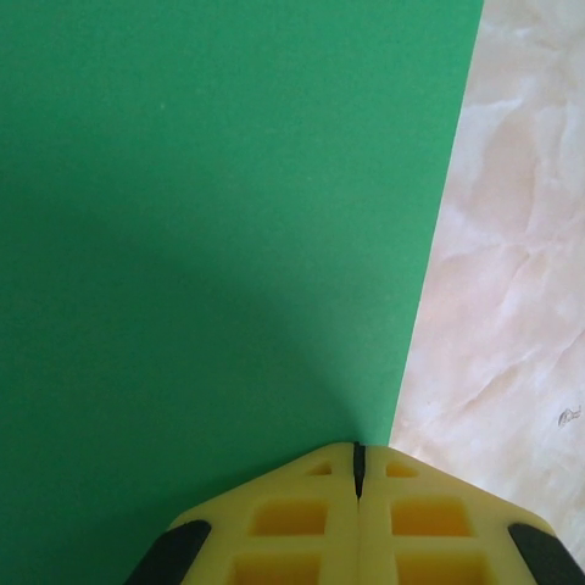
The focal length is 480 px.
So is the green sheet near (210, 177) left of the fingers, or right of them?
A: right
B: left
B
Is it an upward or downward move in the gripper's image to point at the green sheet?
A: up
B: down
A
What depth does the camera see the green sheet at?
A: 3 inches
B: 11 inches
C: 22 inches
D: 5 inches
A
